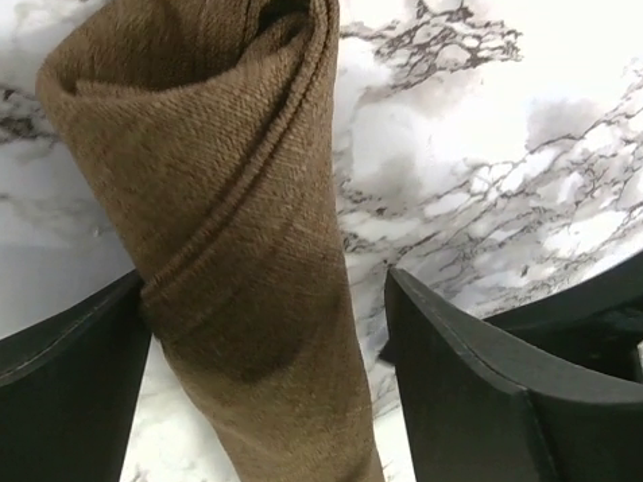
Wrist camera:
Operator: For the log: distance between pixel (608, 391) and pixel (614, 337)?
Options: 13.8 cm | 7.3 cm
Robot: 13.8 cm
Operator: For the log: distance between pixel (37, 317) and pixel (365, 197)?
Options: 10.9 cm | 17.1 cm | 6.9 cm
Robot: 10.9 cm
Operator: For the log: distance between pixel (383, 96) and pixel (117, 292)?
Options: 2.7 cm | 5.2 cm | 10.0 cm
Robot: 10.0 cm
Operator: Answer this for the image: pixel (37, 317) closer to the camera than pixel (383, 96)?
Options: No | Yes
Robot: Yes
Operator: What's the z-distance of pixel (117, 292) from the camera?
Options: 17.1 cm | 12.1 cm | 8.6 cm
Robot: 12.1 cm
